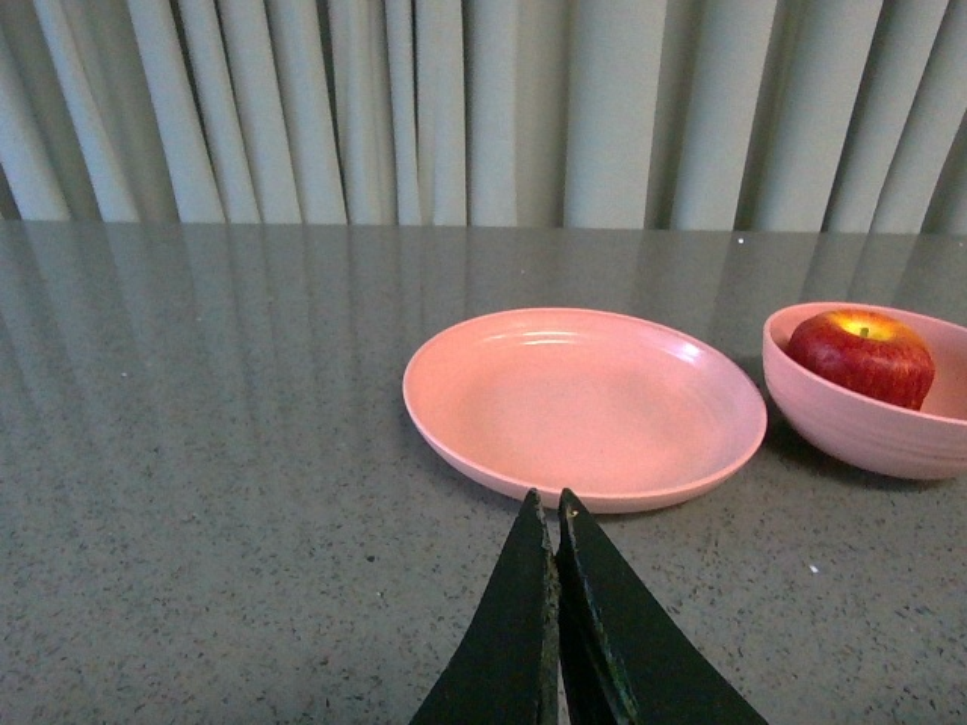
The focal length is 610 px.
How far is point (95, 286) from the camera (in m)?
0.541
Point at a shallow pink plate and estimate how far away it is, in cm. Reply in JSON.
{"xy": [615, 408], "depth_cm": 35.5}
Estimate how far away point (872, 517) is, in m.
0.283
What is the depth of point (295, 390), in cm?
38.0
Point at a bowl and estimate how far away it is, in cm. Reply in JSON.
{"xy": [887, 438], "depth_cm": 27.0}
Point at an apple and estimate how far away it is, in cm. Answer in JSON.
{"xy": [865, 351], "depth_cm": 30.0}
